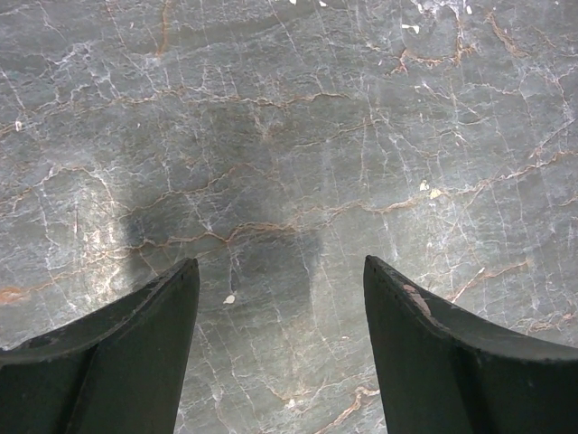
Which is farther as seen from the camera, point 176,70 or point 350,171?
point 350,171

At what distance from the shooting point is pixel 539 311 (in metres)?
0.215

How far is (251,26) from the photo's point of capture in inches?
6.48

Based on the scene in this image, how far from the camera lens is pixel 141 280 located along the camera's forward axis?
0.160 metres

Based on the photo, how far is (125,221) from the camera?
6.17 inches

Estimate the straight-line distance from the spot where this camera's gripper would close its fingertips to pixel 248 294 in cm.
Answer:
3.1

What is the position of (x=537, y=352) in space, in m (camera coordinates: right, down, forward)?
(0.040, 0.022, 0.063)

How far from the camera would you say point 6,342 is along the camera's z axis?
0.148 m

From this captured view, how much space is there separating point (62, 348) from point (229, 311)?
0.339 ft

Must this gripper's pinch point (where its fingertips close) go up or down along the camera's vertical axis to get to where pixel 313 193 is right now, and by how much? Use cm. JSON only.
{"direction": "up", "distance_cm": 2.9}

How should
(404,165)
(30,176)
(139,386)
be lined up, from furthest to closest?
(404,165) → (30,176) → (139,386)

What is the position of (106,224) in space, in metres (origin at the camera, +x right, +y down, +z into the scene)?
(-0.073, 0.003, 0.155)

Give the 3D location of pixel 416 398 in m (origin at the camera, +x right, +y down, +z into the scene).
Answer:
(0.030, 0.042, 0.090)

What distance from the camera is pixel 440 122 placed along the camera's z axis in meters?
0.191

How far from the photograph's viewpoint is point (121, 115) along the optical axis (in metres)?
0.154

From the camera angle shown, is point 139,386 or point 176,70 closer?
point 139,386

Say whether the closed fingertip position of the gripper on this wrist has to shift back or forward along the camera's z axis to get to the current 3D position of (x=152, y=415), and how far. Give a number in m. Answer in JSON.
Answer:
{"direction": "back", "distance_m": 0.054}

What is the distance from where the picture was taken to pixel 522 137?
20.4 cm

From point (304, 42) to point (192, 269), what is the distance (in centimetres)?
10.9

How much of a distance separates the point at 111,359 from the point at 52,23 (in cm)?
13.6

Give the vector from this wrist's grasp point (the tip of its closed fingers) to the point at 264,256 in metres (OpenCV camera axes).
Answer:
(-0.008, -0.002, 0.023)

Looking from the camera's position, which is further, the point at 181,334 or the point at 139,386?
the point at 181,334

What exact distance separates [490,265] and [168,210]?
0.537ft

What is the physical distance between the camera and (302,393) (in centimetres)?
18.1

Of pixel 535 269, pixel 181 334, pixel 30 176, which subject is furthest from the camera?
pixel 535 269

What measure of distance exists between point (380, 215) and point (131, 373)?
0.438ft

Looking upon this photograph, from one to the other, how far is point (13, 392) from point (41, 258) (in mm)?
119
